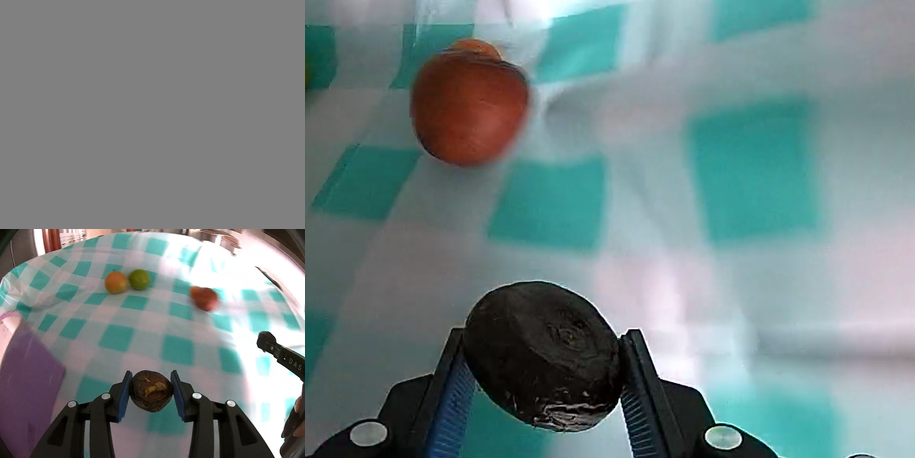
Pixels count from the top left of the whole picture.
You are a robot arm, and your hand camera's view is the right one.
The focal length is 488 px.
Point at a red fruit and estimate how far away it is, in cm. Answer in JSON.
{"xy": [468, 108], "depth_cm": 23.4}
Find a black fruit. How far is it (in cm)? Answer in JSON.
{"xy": [543, 365], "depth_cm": 9.6}
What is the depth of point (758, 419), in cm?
15.8
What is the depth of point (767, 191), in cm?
15.8
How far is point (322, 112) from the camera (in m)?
0.322
